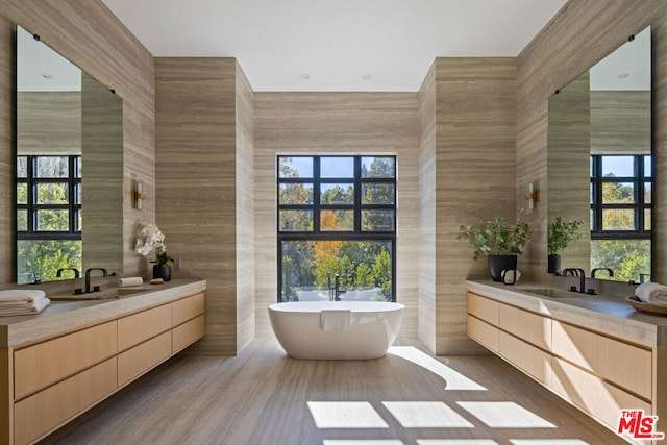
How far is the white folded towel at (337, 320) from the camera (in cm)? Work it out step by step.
Endpoints: (319, 320), (350, 320)
Real size ≈ 29.6 cm
Apparent size = 350 - 319 = 31 px
Focal length ≈ 440 px
Distance from the camera = focal length · real size / apparent size = 440 · 29.6 / 31 = 420.1 cm
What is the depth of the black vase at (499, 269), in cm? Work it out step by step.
Endpoints: (488, 267), (517, 267)
Real size ≈ 27.0 cm
Apparent size = 517 - 488 = 29 px
Distance from the camera = focal length · real size / apparent size = 440 · 27.0 / 29 = 409.7 cm
